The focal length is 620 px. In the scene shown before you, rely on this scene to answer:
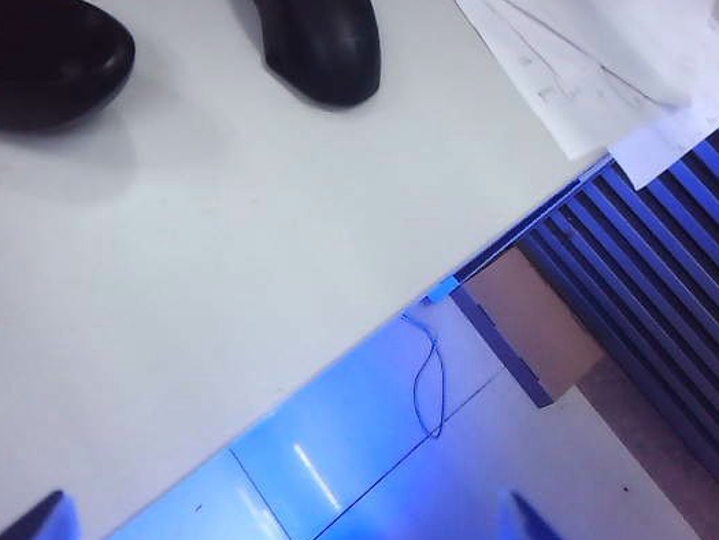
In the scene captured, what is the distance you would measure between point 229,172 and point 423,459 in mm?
866

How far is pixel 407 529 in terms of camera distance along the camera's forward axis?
1.006 m

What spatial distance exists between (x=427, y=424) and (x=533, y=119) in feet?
2.614

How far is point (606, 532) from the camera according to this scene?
112.6 cm

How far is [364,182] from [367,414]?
79.4cm

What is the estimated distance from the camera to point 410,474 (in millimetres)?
1045

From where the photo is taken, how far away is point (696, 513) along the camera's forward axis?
120.6cm

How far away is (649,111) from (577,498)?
0.898 m

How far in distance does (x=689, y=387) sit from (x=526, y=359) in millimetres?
294

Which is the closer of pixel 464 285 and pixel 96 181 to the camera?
pixel 96 181

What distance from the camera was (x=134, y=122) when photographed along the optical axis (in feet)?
0.954

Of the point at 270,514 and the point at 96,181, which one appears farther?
the point at 270,514

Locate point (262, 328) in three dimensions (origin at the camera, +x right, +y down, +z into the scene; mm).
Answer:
(-43, 26, 272)

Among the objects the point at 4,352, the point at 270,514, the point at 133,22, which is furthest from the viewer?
the point at 270,514

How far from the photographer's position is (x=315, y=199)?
0.307m

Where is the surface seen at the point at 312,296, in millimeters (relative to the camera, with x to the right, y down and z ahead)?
(-22, 12, 286)

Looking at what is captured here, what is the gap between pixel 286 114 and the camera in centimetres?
32.2

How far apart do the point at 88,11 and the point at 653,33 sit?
0.393 m

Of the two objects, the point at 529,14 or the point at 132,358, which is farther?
the point at 529,14

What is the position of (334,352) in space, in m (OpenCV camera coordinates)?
(-0.011, 0.037, 0.279)

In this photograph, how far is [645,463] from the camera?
121.1 cm

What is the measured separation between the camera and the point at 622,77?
0.426m

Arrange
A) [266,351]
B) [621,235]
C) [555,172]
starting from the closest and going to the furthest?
[266,351] → [555,172] → [621,235]
